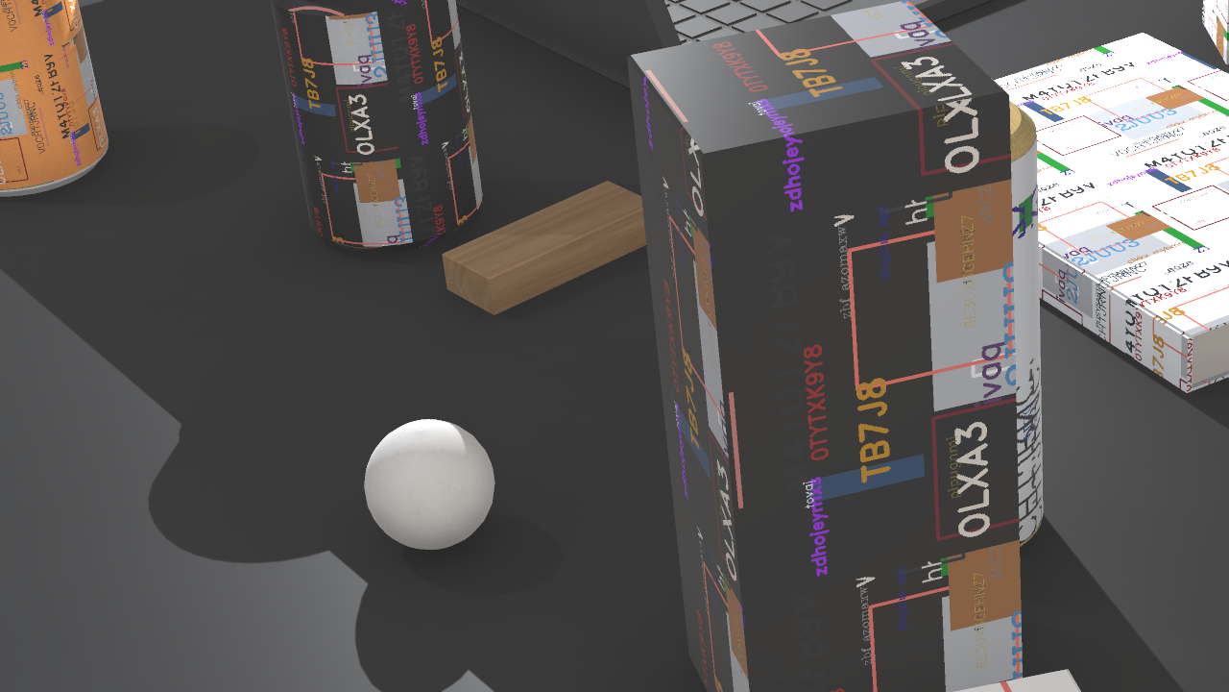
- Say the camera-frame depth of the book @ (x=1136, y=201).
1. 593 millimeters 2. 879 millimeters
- 2
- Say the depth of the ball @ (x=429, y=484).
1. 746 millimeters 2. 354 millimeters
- 1
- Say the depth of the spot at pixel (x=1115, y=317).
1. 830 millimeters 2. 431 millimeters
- 1
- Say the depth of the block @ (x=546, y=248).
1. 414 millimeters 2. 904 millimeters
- 2
